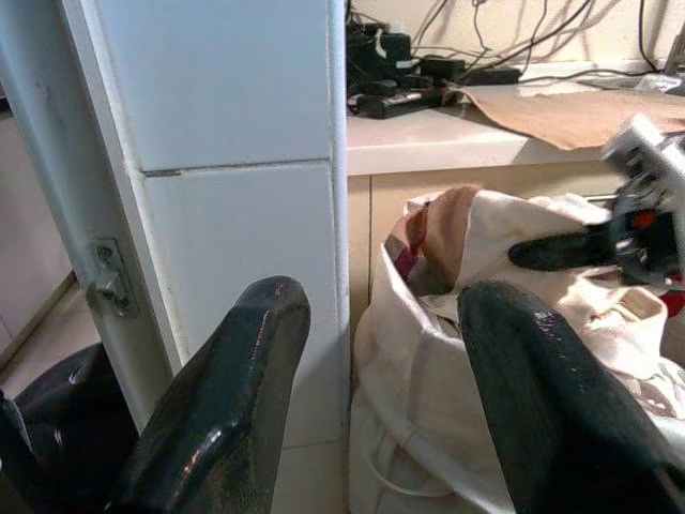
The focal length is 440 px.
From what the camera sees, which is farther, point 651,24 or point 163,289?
point 651,24

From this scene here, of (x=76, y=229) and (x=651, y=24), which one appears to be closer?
(x=76, y=229)

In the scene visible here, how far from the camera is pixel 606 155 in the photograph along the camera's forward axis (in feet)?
0.977

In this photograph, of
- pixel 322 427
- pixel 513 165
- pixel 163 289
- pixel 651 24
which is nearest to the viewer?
pixel 163 289

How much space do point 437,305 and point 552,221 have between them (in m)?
0.115

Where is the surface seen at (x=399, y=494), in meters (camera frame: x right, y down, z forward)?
(0.045, 0.195, 0.354)

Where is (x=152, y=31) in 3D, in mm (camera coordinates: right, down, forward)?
(-105, -123, 234)

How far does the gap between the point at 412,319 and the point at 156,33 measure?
24.6cm

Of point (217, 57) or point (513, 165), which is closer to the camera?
point (217, 57)

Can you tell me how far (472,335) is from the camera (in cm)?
9.6

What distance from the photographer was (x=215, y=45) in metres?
0.245

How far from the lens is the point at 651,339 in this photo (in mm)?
323

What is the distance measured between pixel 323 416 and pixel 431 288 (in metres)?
0.163

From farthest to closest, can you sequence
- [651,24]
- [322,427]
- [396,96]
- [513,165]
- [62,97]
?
[651,24], [396,96], [513,165], [322,427], [62,97]

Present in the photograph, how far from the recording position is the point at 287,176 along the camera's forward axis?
0.294 metres

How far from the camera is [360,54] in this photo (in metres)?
0.772

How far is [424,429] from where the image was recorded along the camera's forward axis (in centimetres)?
32.6

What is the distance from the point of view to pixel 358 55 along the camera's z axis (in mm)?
770

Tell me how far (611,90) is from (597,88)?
0.190 ft

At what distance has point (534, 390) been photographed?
0.066 metres

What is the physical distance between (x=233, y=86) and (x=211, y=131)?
0.031m

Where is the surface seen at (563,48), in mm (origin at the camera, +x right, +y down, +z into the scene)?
(474, -454, 934)

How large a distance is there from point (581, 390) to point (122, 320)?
1.087 feet
